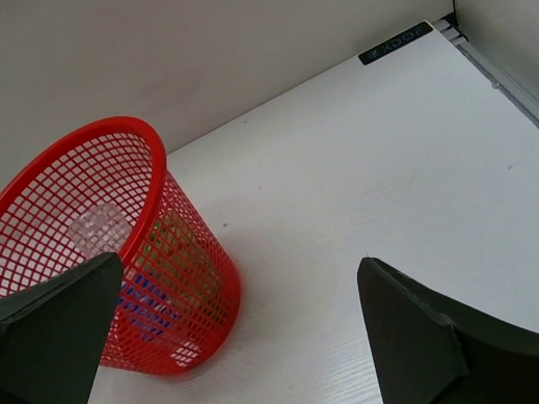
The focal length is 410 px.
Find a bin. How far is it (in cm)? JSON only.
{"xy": [58, 238], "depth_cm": 50.0}
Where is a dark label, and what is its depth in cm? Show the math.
Pixel: (396, 43)
Edge pixels: (361, 61), (429, 25)
Size in pixels = sqrt((429 - 361)**2 + (61 - 25)**2) = 77 px
Real size ~ 11.1 cm
Depth = focal length * real size / size in pixels = 410 * 11.1 / 77 = 59.1 cm
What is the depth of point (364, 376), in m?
0.39
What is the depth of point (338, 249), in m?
0.47
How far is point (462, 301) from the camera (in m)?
0.38
